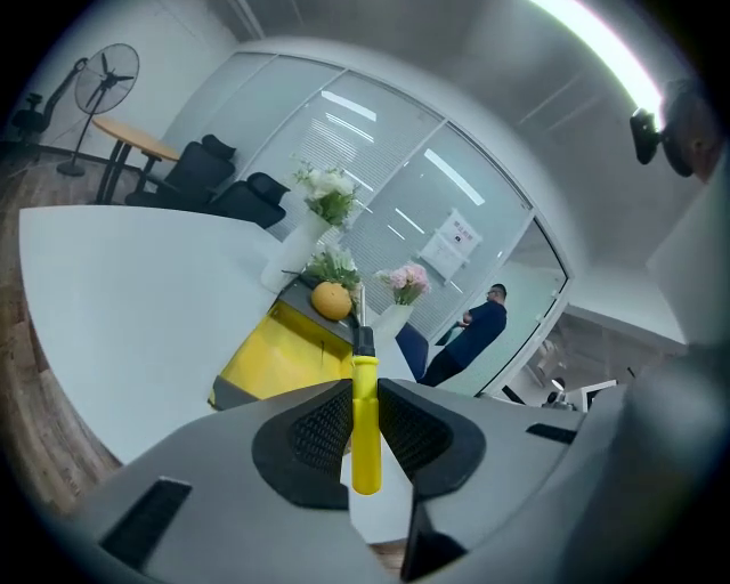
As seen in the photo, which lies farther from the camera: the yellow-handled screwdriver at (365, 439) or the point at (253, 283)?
The point at (253, 283).

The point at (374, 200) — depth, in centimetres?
118.8 centimetres.

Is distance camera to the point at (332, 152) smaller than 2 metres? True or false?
True.

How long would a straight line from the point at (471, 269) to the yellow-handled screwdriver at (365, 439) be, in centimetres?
147.6 centimetres.

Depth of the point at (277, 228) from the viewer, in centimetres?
119.5 centimetres.

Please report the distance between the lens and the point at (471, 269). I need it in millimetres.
1254 millimetres.

